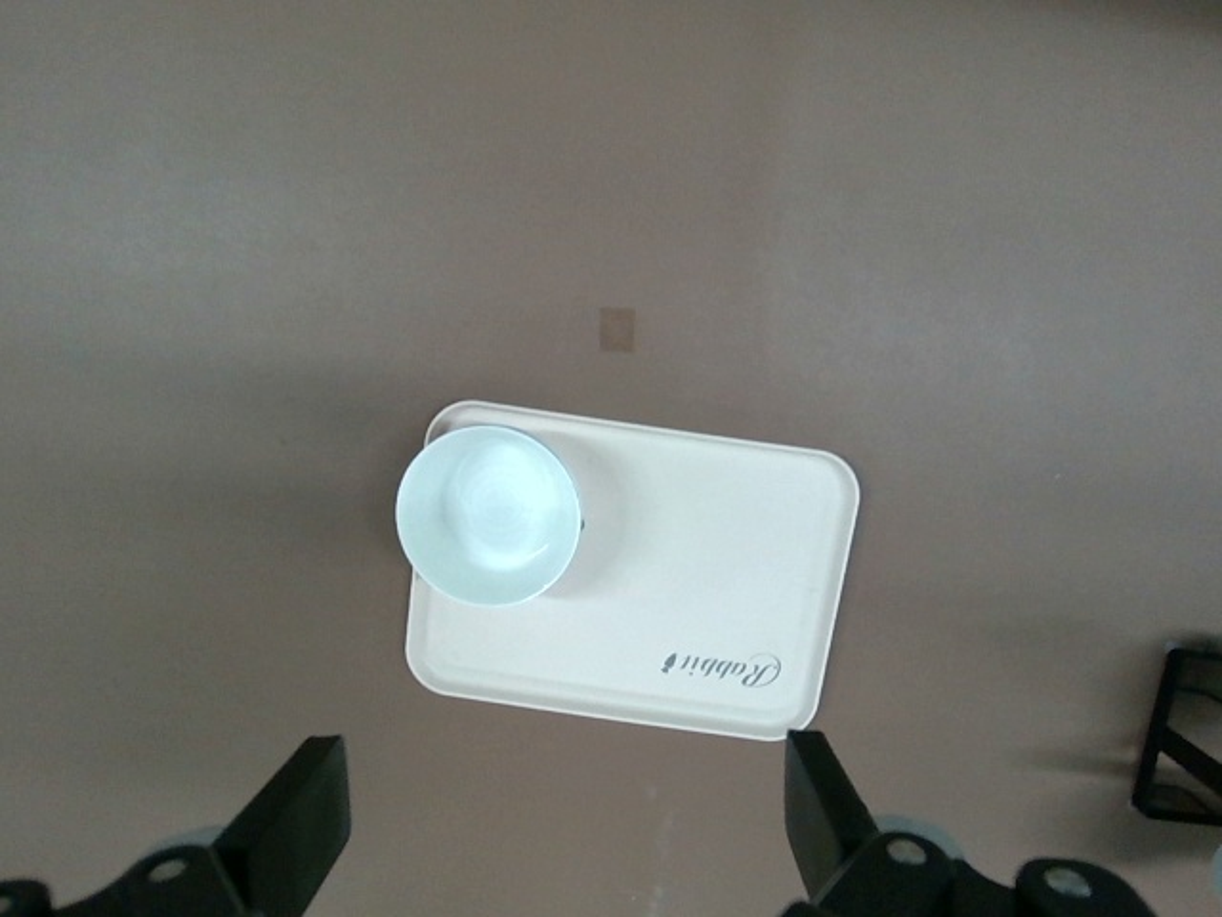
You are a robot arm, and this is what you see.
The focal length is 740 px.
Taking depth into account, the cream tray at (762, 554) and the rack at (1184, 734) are 349 mm apart.
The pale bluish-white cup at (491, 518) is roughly 118 mm across.
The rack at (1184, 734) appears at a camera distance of 550 mm.
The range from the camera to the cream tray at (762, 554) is 535 mm.
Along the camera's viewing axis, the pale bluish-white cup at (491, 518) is 520 mm out.
